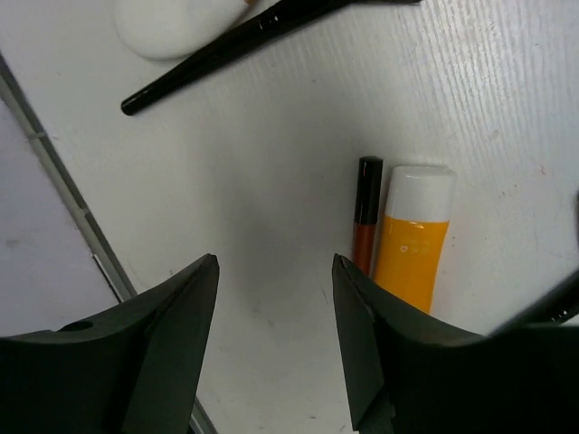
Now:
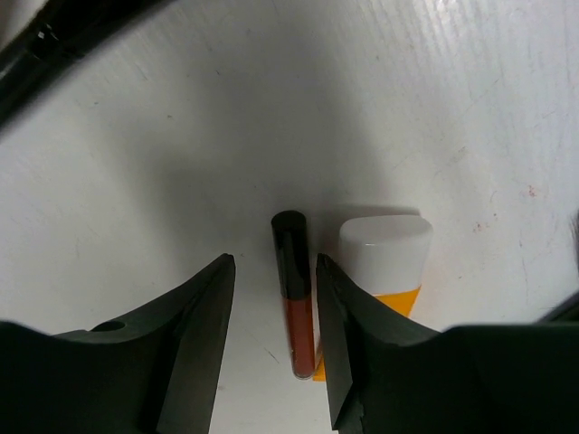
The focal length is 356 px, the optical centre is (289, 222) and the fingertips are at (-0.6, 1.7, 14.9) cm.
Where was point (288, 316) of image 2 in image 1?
[356, 241]
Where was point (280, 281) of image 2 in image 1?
[356, 208]
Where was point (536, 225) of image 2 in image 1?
[545, 199]
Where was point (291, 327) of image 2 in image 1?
[357, 251]
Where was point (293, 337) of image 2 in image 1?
[357, 258]
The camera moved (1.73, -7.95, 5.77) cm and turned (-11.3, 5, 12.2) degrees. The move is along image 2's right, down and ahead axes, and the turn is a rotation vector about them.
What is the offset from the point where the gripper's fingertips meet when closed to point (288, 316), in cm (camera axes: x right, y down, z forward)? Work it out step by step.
Match in image 1: (356, 241)
Lens distortion: small
With the camera's turn undone = (356, 241) rotated by (11.3, -5, -12.2) degrees = (320, 160)
Parallax in y = 160 - 316 = -156 px
Pixels from centre = 160 - 222 = -62 px
Depth = (focal length × move down - pixels from centre × move ahead) / parallax = (356 × (-7.95) - (-62) × 5.77) / (-156) = (-2830.2 - (-357.74)) / (-156) = -2472.46 / (-156) = 15.8 cm
Right of the camera = (x - centre x) × depth / focal length = (288 - 289) × 15.8 / 356 = 0.0 cm
Down from the camera = (y - centre y) × depth / focal length = (316 - 222) × 15.8 / 356 = 4.2 cm
Offset = (right, down, depth) - fingertips = (0.0, 4.2, 15.8) - (-0.6, 1.7, 14.9) = (0.6, 2.5, 0.9) cm
If I closed now, would that point be between the fingertips? no
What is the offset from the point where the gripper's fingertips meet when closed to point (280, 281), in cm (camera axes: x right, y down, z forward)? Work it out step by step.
Match in image 1: (356, 208)
Lens distortion: small
With the camera's turn undone = (356, 208) rotated by (11.3, -5, -12.2) degrees = (314, 126)
Parallax in y = 126 - 281 = -155 px
Pixels from centre = 126 - 222 = -96 px
Depth = (focal length × move down - pixels from centre × move ahead) / parallax = (356 × (-7.95) - (-96) × 5.77) / (-155) = (-2830.2 - (-553.92)) / (-155) = -2276.28 / (-155) = 14.7 cm
Right of the camera = (x - centre x) × depth / focal length = (280 - 289) × 14.7 / 356 = -0.4 cm
Down from the camera = (y - centre y) × depth / focal length = (281 - 222) × 14.7 / 356 = 2.4 cm
Offset = (right, down, depth) - fingertips = (-0.4, 2.4, 14.7) - (-0.6, 1.7, 14.9) = (0.2, 0.7, -0.2) cm
If I closed now, would that point be between the fingertips? yes
